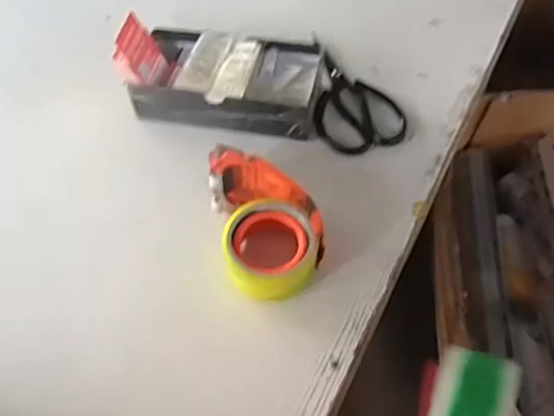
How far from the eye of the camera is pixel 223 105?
2.024 ft

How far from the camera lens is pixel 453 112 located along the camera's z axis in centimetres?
65.7

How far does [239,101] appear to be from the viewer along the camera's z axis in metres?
0.609

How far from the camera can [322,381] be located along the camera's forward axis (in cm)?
48.1

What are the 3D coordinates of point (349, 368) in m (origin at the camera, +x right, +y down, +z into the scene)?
(0.066, 0.146, 0.491)

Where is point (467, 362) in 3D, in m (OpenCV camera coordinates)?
(0.128, 0.104, 0.364)

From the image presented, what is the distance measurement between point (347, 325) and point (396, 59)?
0.397 metres

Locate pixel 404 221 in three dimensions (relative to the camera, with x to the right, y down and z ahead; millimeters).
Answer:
(135, 15, 570)

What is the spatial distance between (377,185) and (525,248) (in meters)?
0.591

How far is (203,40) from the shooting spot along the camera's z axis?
659mm

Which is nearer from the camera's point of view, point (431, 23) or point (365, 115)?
point (365, 115)

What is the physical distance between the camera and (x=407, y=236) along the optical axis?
1.838 feet

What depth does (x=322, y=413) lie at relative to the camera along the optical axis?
18.35 inches

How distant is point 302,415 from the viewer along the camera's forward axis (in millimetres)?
466

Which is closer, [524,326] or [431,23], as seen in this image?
[431,23]

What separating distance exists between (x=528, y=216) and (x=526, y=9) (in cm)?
72.9

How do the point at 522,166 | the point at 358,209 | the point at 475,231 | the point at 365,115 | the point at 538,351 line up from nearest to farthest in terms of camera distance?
the point at 358,209
the point at 365,115
the point at 538,351
the point at 475,231
the point at 522,166

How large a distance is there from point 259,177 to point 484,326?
1.772 feet

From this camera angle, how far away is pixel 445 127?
0.642 meters

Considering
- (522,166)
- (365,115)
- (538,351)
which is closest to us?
(365,115)

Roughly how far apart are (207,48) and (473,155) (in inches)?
25.64

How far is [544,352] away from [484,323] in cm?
10.5

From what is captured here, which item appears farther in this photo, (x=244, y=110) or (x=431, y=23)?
(x=431, y=23)
